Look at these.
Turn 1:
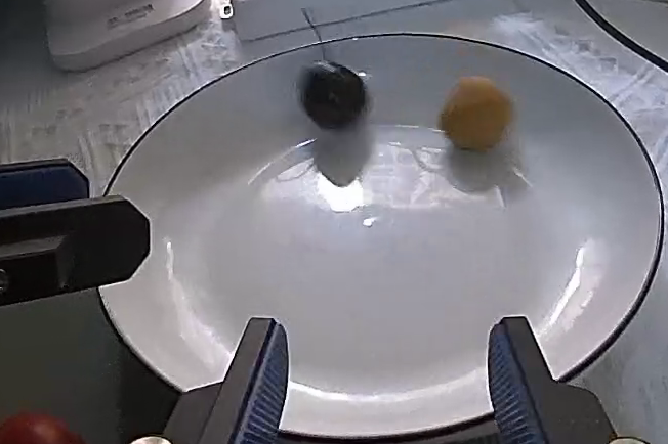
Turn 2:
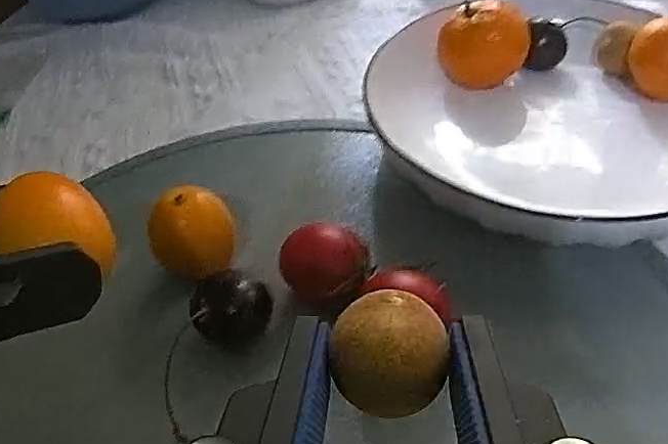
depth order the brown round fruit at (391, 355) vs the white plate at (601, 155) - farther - the white plate
